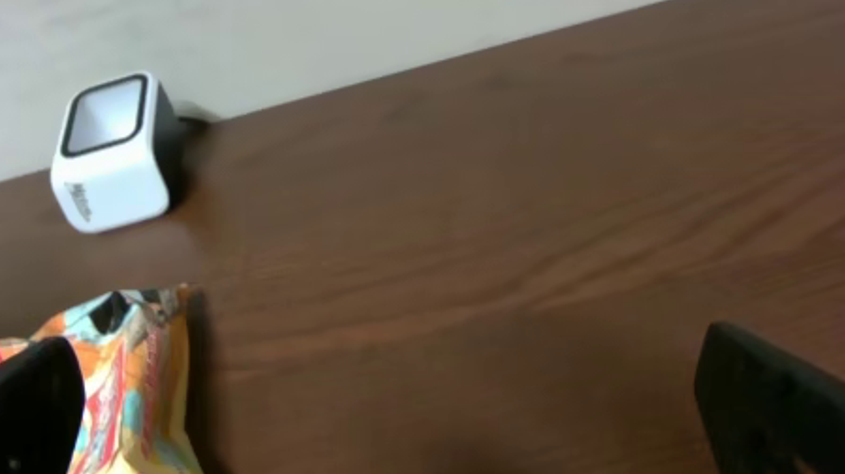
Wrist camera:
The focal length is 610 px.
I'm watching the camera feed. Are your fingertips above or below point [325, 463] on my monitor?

Above.

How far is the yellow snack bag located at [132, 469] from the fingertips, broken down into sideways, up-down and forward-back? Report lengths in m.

Left by 0.091 m, down by 0.126 m and forward by 0.086 m.

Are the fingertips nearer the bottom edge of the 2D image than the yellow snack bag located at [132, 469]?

No.

